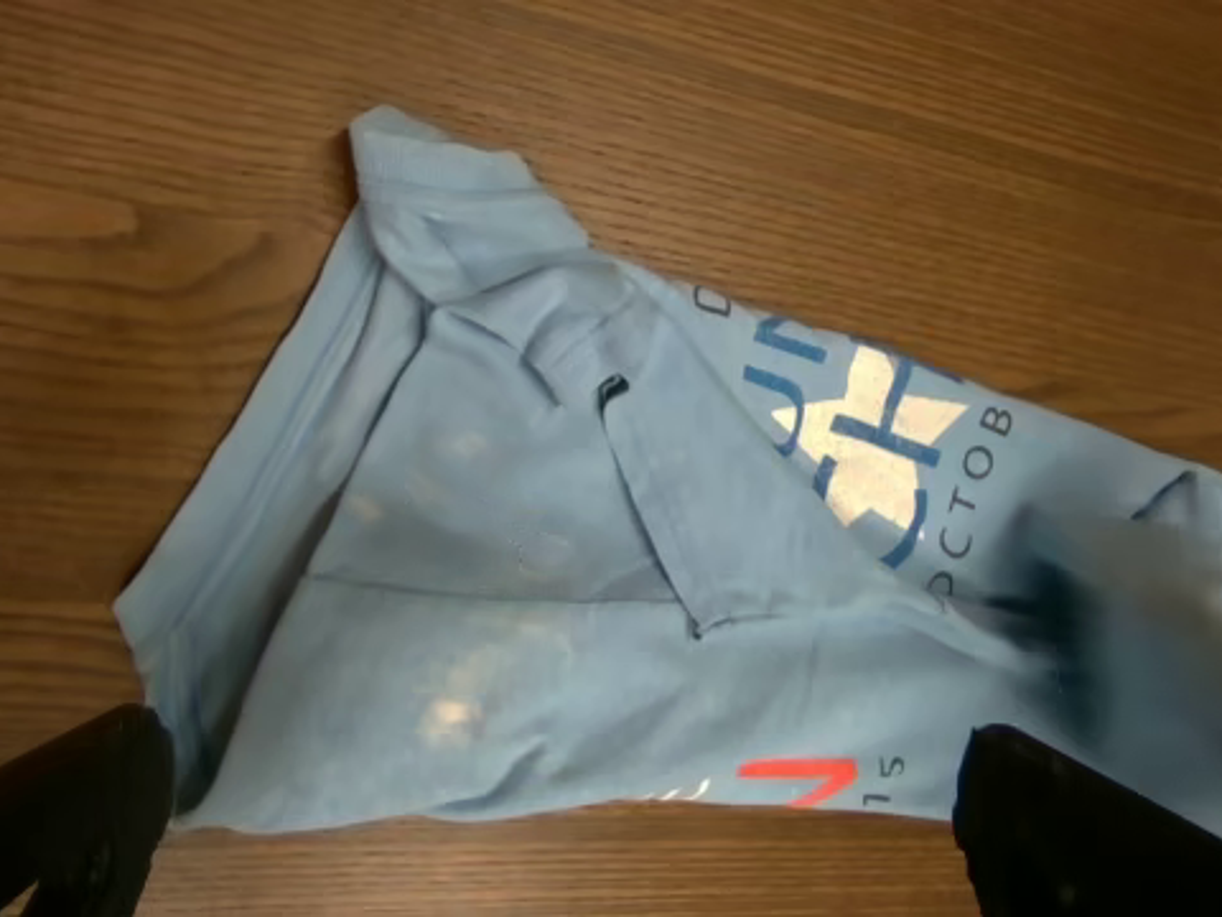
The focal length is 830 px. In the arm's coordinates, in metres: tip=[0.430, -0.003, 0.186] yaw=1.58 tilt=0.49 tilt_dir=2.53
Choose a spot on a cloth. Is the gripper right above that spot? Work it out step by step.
Cloth: at (576, 561)
Spot straight below the gripper: (401, 532)
Offset right in the image ≈ 0.059 m
Offset up in the image ≈ -0.013 m
Image right, in the arm's axes = (cos(yaw), sin(yaw)) = (cos(1.58), sin(1.58)) = (-0.009, 1.000)
Image up, in the arm's axes = (-sin(yaw), cos(yaw)) = (-1.000, -0.009)
Move = offset right × image right + offset up × image up = 0.059 × (-0.009, 1.000) + (-0.013) × (-1.000, -0.009) = (0.012, 0.059) m
Target = tip + move = (0.430, -0.003) + (0.012, 0.059) = (0.442, 0.056) m
Distance to move = √(0.012² + 0.059²) = 0.060 m
Lined up (within 0.02 m)? 0.060 ≥ 0.02, so no
